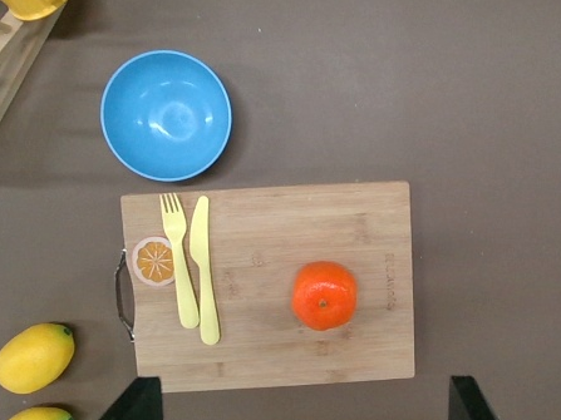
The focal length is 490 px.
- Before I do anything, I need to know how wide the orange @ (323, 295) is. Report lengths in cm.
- Probably around 6.9 cm.
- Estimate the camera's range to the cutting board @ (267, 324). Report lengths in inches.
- It's roughly 22.4 in from the lens.
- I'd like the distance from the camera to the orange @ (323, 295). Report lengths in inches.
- Roughly 20.1 in.
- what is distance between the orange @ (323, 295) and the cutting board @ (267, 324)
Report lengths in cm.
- Somewhere around 10.0 cm.
